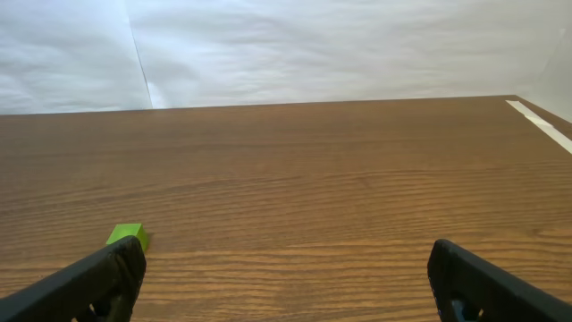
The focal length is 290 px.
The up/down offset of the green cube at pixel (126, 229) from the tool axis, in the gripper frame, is 0.131 meters down.
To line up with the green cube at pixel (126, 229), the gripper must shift left.
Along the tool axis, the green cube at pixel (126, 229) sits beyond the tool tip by 0.160 meters.
